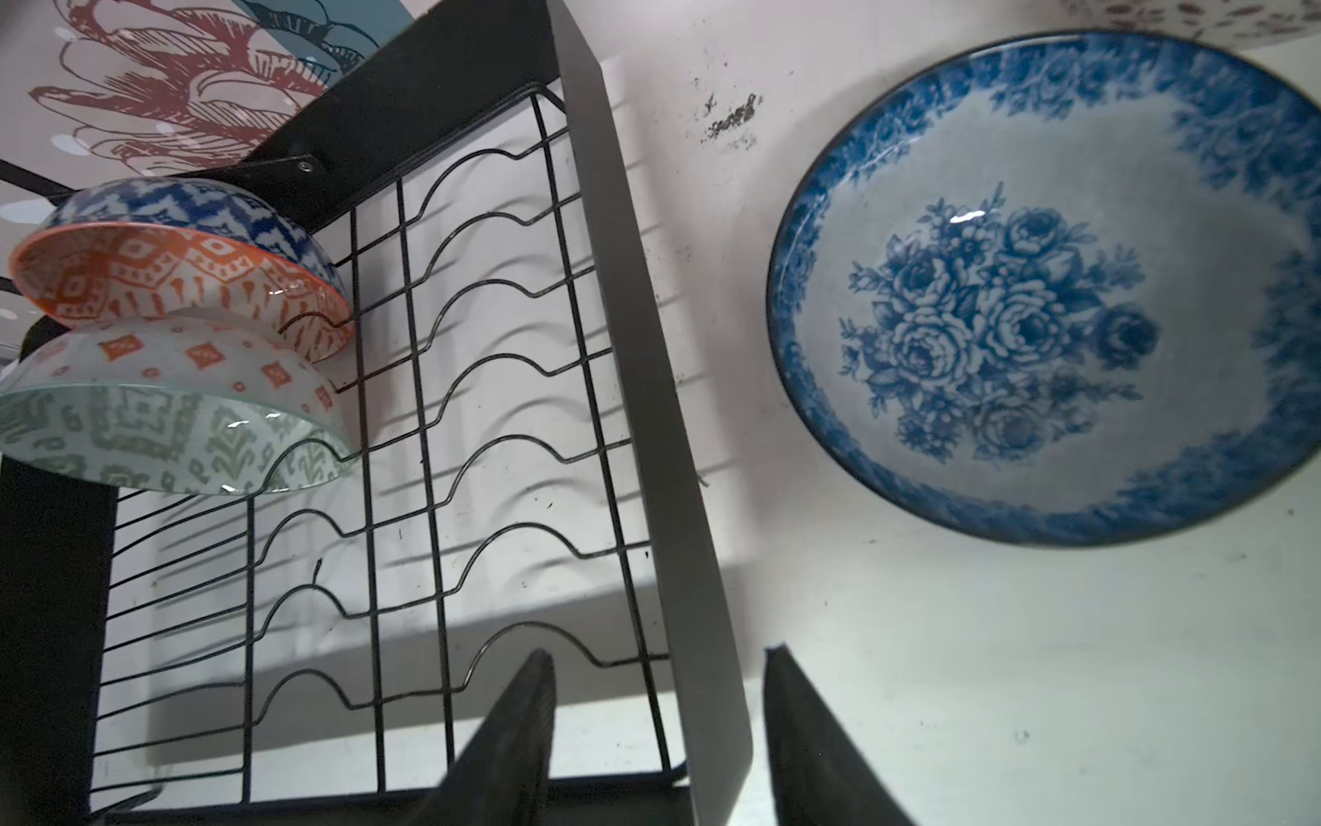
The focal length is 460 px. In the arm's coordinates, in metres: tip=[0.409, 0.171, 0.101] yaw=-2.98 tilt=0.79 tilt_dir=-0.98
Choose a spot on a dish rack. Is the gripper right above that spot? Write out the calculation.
Dish rack: pixel (309, 634)
Where the gripper would land: (744, 603)
Error right in the image ≈ -0.227 m
Error up in the image ≈ -0.024 m
Image right, in the arm's axes = (cos(yaw), sin(yaw)) = (cos(-2.98), sin(-2.98)) = (-0.987, -0.161)
Image up, in the arm's axes = (-sin(yaw), cos(yaw)) = (0.161, -0.987)
Move = error right × image right + error up × image up = -0.227 × (-0.987, -0.161) + (-0.024) × (0.161, -0.987) = (0.220, 0.060) m
Goal = tip + move = (0.409, 0.171) + (0.220, 0.060) = (0.629, 0.231) m
Length of the move = √(0.220² + 0.060²) = 0.228 m
Lined up (within 0.02 m)? 0.228 ≥ 0.02, so no
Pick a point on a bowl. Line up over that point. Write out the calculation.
Bowl: pixel (250, 437)
Where the gripper would land: (744, 603)
Error right in the image ≈ -0.254 m
Error up in the image ≈ 0.072 m
Image right, in the arm's axes = (cos(yaw), sin(yaw)) = (cos(-2.98), sin(-2.98)) = (-0.987, -0.161)
Image up, in the arm's axes = (-sin(yaw), cos(yaw)) = (0.161, -0.987)
Move = error right × image right + error up × image up = -0.254 × (-0.987, -0.161) + 0.072 × (0.161, -0.987) = (0.262, -0.030) m
Goal = tip + move = (0.409, 0.171) + (0.262, -0.030) = (0.671, 0.141) m
Length of the move = √(0.262² + (-0.030)²) = 0.264 m
Already lined up (within 0.02 m)? 0.264 ≥ 0.02, so no
